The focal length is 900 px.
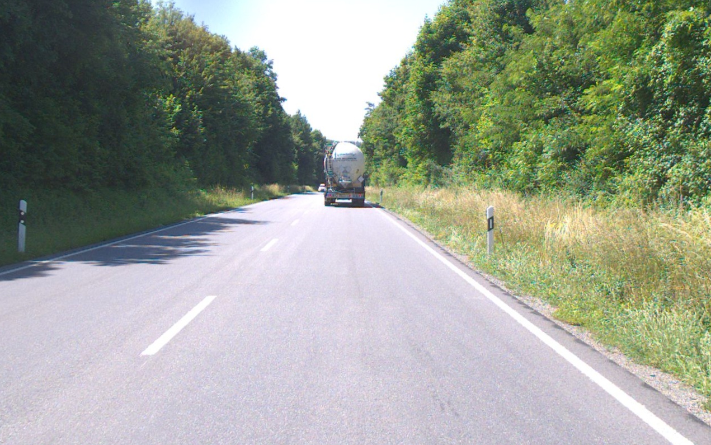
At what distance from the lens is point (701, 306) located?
933 centimetres

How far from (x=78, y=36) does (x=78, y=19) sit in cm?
104

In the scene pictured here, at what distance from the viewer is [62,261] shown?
17.3 metres

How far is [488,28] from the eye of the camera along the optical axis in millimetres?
41644

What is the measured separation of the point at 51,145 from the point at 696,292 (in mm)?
27969

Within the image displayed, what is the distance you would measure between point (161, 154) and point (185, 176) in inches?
146

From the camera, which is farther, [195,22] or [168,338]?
[195,22]

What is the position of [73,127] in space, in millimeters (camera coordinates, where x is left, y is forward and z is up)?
(11312, 36184, 3635)

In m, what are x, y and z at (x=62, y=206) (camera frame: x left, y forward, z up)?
(10.22, 31.71, 0.53)

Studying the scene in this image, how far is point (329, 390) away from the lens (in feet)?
22.0

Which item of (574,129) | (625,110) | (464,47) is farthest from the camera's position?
(464,47)

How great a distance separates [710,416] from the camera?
615 centimetres

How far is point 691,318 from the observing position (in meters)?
8.29

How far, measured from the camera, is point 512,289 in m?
13.6

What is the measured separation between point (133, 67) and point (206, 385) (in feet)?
121

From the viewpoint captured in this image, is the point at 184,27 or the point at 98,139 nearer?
the point at 98,139

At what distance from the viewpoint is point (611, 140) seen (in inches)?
949

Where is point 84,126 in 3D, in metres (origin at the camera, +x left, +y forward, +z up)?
(10.04, 33.44, 3.37)

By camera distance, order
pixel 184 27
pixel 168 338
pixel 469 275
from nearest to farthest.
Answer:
pixel 168 338 → pixel 469 275 → pixel 184 27

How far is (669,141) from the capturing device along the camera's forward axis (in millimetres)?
20743

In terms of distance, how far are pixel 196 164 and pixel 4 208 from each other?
40.6 meters

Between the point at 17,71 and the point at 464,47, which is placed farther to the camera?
the point at 464,47

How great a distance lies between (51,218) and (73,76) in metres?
10.2
